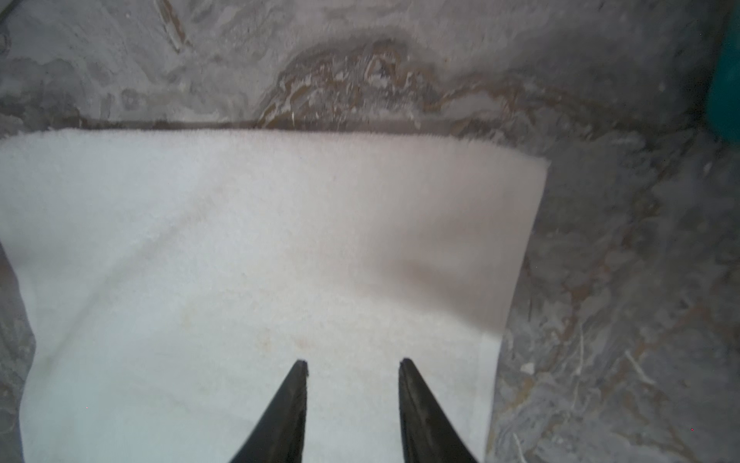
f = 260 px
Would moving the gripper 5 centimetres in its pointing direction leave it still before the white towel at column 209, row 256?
Yes

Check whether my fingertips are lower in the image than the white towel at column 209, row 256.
Yes

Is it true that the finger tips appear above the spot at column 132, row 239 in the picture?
No

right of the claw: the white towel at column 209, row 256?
No

